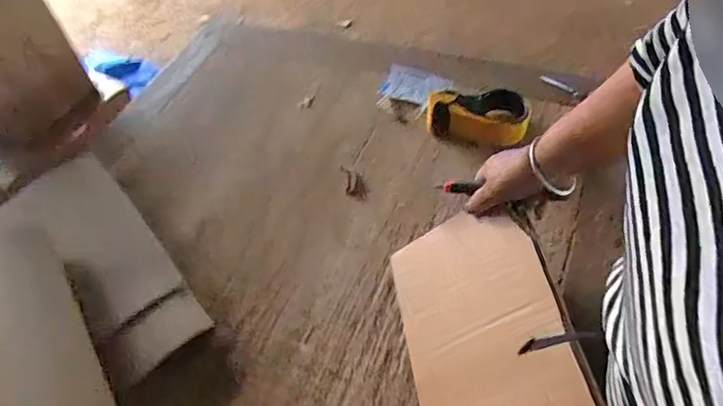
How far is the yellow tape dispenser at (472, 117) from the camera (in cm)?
94.1
